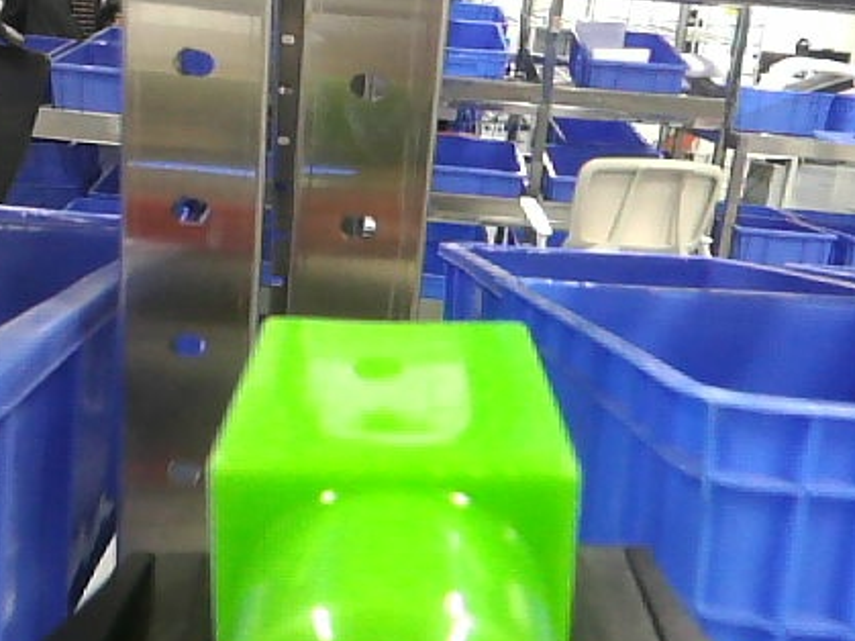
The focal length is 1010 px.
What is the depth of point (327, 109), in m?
0.32
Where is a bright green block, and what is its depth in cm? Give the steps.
Pixel: (396, 474)
Edge pixels: (217, 589), (570, 595)
Size in the image = √((570 - 217)² + (595 - 589)²) = 353 px
True size ≈ 3.2 cm
Distance from the camera = focal length × true size / size in the image = 1010 × 3.2 / 353 = 9.2 cm
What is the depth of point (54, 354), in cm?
30.8
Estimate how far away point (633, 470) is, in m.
0.39
